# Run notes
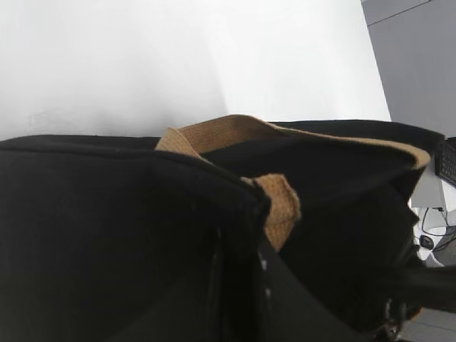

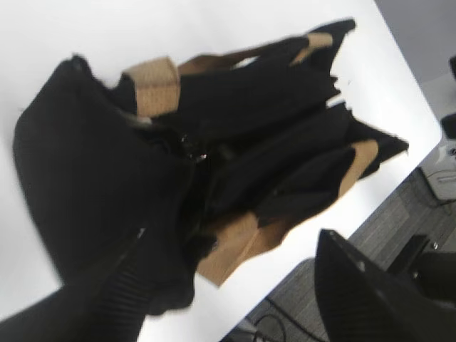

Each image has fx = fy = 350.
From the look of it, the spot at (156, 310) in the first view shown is 7.2 cm from the camera.
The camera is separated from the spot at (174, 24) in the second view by 31.7 cm.
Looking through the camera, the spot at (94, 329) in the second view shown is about 7.3 cm away.
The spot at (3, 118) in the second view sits 23.4 cm from the camera.
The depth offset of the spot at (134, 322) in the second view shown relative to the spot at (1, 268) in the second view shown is -12.1 cm.
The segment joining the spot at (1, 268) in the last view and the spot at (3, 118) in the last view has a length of 9.7 cm.
